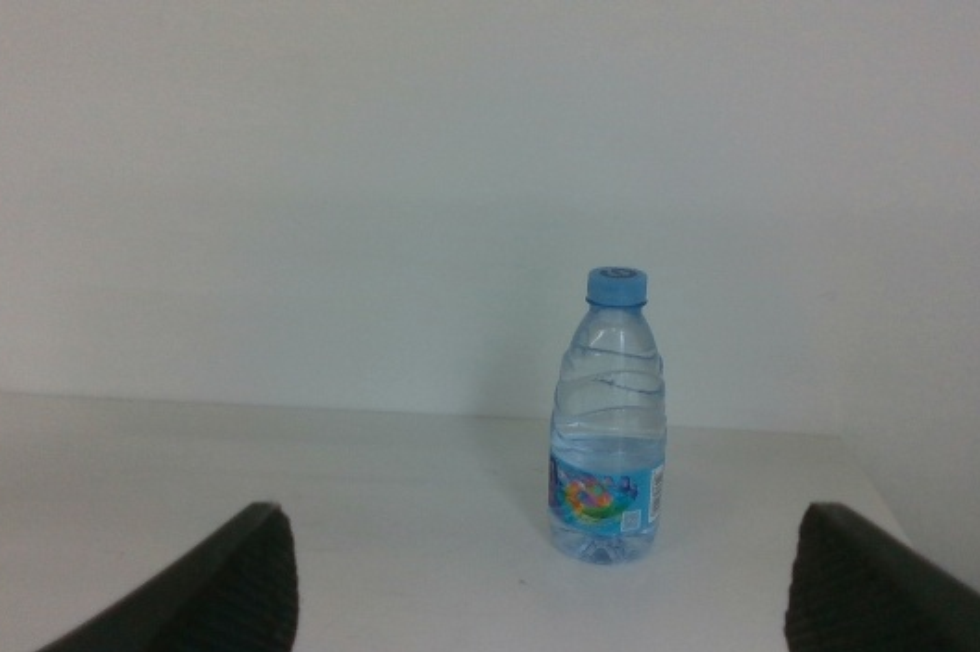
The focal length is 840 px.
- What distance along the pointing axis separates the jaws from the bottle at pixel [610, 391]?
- 0.316 m
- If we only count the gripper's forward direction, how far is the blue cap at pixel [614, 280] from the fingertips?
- 0.321 m
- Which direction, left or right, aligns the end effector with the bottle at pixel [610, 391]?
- right
